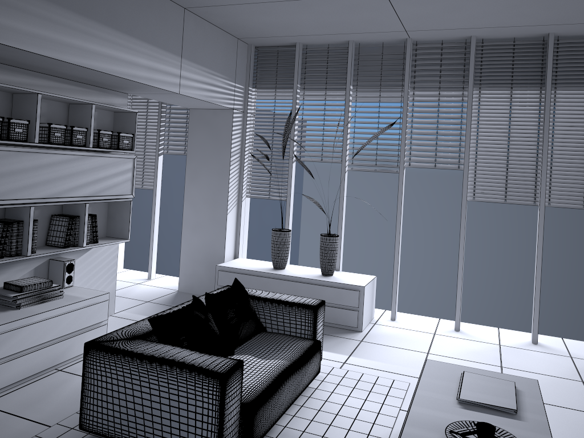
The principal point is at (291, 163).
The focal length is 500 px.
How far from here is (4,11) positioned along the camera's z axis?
309cm

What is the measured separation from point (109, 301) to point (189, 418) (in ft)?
9.18

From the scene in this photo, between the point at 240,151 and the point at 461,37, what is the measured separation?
2.81 metres

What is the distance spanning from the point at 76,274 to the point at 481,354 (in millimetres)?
3724

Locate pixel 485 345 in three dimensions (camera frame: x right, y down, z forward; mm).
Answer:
(1835, 1732, 4777)

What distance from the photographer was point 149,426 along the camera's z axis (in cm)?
259

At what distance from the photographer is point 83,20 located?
3682mm

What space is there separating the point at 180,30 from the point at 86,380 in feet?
10.6

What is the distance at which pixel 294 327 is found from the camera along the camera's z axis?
12.5 ft

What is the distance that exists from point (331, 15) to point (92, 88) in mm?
2338

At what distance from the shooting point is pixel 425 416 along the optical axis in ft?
8.13

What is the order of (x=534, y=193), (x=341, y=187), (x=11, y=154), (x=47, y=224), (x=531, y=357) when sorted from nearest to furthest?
(x=11, y=154) → (x=47, y=224) → (x=531, y=357) → (x=534, y=193) → (x=341, y=187)

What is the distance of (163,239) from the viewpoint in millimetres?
12871

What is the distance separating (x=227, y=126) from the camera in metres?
5.92

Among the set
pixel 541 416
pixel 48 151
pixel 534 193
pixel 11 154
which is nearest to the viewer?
pixel 541 416

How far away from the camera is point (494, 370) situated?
4.15 metres

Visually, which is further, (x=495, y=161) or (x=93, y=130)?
(x=495, y=161)

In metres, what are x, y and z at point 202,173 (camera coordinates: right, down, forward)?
(-1.07, 0.12, 6.02)

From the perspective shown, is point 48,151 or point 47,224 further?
point 47,224

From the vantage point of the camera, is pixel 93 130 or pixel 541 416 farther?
pixel 93 130

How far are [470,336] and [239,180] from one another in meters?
3.07

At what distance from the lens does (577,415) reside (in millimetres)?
3434

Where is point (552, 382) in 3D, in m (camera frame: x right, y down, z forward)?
(2.06, 1.74, 3.98)
